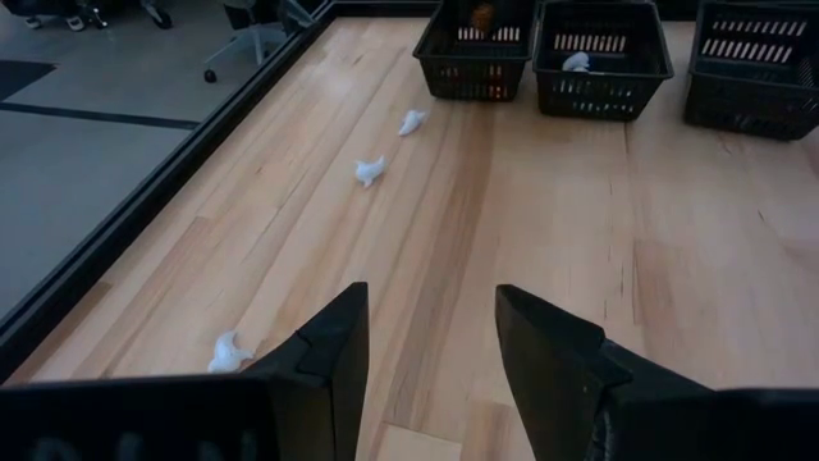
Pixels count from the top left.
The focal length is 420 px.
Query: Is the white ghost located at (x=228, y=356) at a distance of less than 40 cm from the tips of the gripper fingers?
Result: Yes.
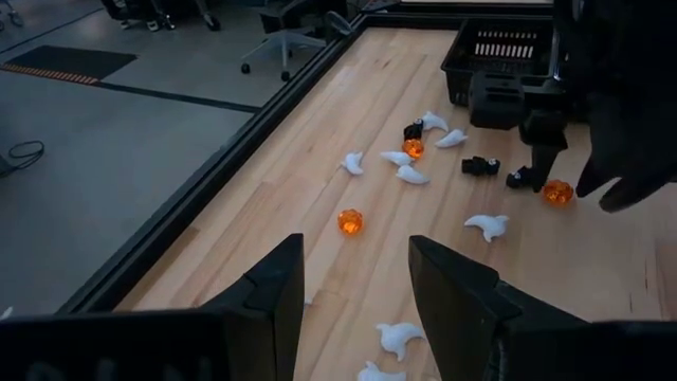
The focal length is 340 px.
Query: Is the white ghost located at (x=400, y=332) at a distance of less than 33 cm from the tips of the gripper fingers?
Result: Yes.
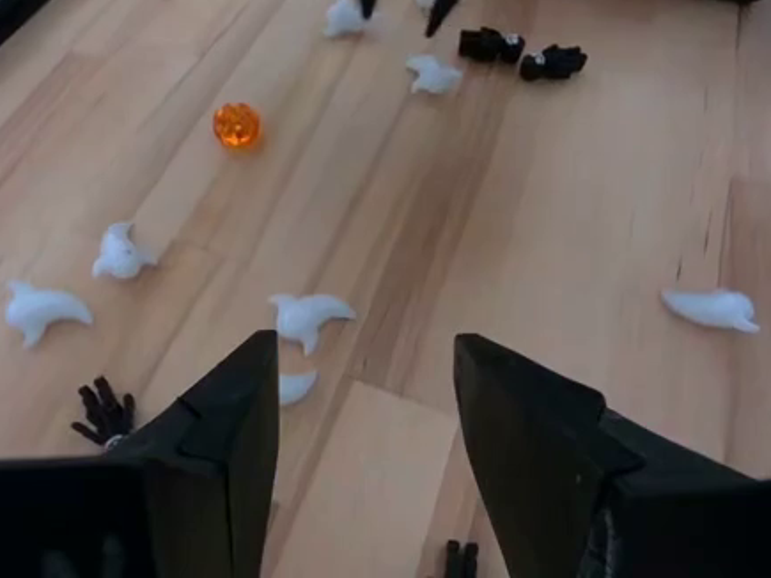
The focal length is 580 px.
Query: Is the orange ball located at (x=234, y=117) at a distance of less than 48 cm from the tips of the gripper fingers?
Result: Yes.
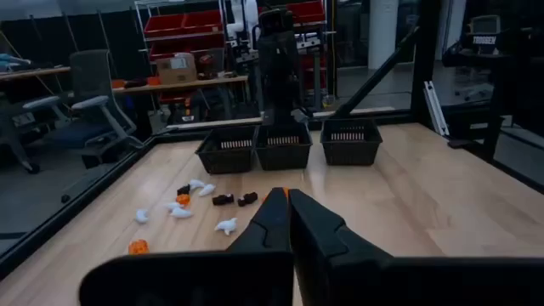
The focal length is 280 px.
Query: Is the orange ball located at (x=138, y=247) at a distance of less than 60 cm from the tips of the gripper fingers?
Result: Yes.
